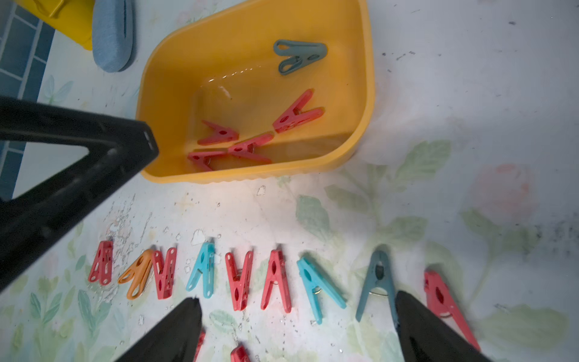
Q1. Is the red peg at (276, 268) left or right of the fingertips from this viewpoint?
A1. left

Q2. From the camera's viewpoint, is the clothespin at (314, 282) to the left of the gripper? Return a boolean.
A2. false

